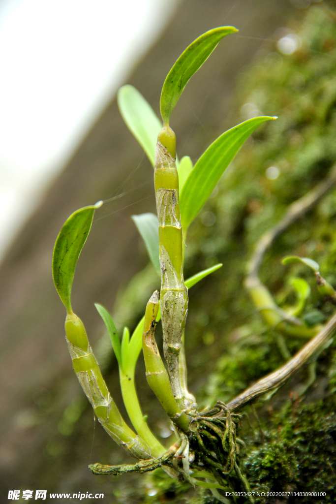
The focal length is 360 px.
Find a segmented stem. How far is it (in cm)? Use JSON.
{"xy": [170, 258], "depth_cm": 6.7}
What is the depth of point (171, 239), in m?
0.067
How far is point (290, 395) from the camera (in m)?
0.092
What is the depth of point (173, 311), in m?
0.066
